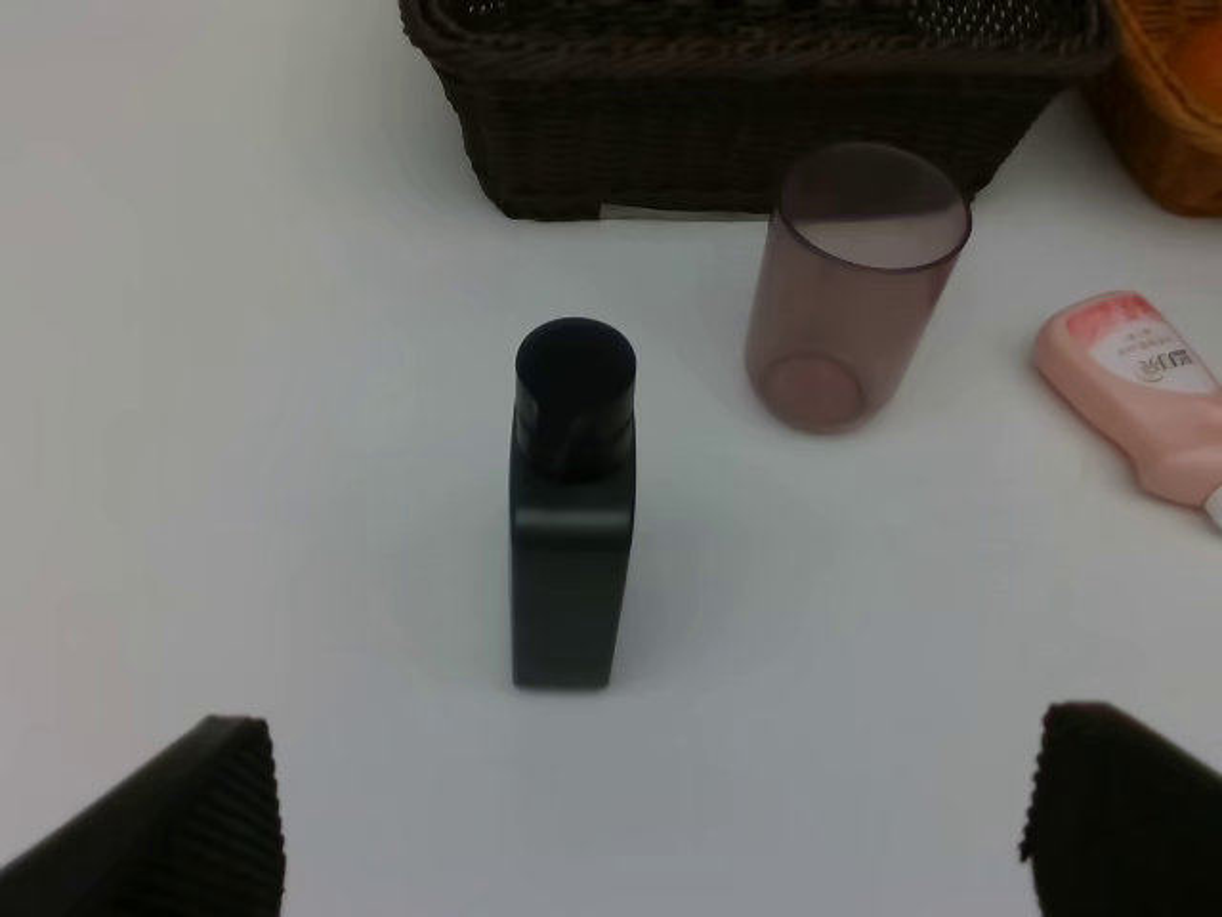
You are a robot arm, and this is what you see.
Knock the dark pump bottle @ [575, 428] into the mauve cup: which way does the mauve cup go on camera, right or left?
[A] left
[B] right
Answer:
B
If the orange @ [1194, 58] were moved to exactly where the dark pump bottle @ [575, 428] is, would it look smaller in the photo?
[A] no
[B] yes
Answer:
A
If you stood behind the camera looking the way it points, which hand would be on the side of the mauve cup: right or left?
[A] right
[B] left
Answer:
A
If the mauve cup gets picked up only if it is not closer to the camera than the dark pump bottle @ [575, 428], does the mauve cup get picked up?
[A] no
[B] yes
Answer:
B
